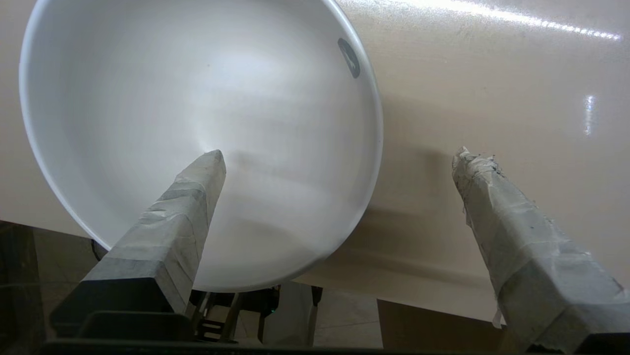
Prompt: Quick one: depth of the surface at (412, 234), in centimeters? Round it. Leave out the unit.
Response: 18

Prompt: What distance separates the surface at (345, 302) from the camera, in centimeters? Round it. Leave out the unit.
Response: 135

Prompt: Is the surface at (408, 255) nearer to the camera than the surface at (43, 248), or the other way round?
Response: surface at (408, 255)

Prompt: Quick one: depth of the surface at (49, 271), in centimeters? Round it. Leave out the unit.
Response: 145

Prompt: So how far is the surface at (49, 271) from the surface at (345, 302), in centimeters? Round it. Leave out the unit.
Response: 135

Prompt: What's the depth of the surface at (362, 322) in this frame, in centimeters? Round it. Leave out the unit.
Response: 139

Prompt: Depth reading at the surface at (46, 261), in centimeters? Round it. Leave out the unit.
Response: 143

